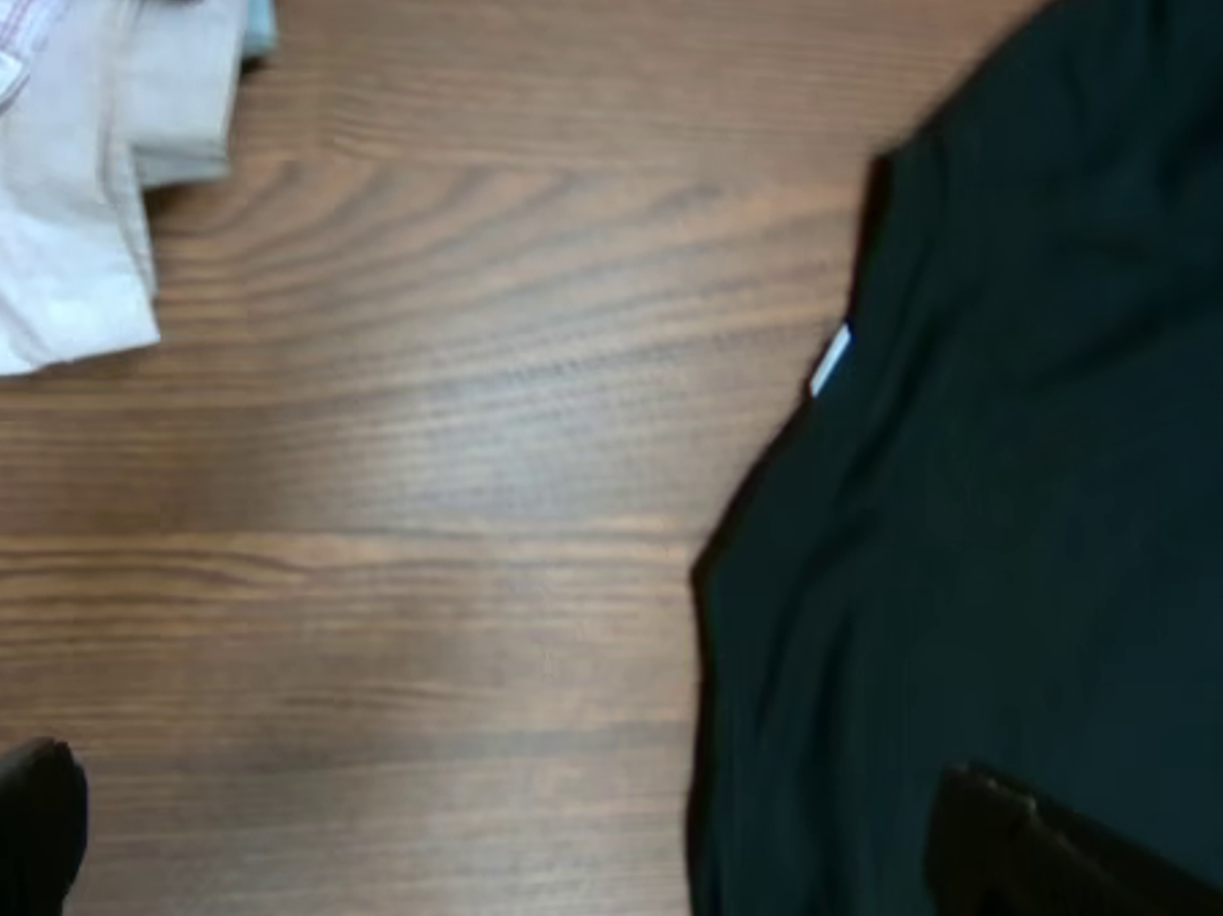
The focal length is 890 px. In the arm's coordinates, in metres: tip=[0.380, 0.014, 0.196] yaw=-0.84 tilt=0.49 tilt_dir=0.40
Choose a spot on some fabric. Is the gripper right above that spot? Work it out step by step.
Fabric: at (1036, 574)
Where the gripper would land: (405, 579)
Error right in the picture ≈ 0.237 m
Error up in the picture ≈ 0.000 m
Picture right, in the arm's axes = (cos(yaw), sin(yaw)) = (cos(-0.84), sin(-0.84)) = (0.667, -0.745)
Picture up, in the arm's axes = (-sin(yaw), cos(yaw)) = (0.745, 0.667)
Move = error right × picture right + error up × picture up = 0.237 × (0.667, -0.745) + 0.000 × (0.745, 0.667) = (0.158, -0.177) m
Target = tip + move = (0.380, 0.014) + (0.158, -0.177) = (0.538, -0.163) m
Distance to move = √(0.158² + (-0.177)²) = 0.237 m
Lined up (within 0.02 m)? 0.237 ≥ 0.02, so no
